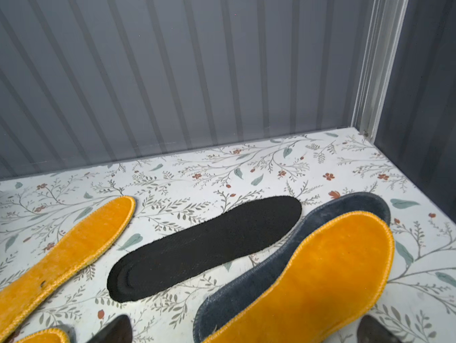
What's the distance from my viewpoint to the top orange insole at [300, 290]? Write numbers in words.
Answer:
Twenty-one centimetres.
How big is the plain black insole at [206, 245] along its longest side? Write numbers in words.
Answer:
Twenty-four centimetres.
Let me check the distance from the fuzzy grey-blue insole at [335, 207] to the top orange insole at [300, 290]. Write numbers in words.
Answer:
Twelve centimetres.
Please tell me the depth of the plain black insole at [206, 245] as seen from the camera. Write numbers in words.
Answer:
Twenty-seven centimetres.
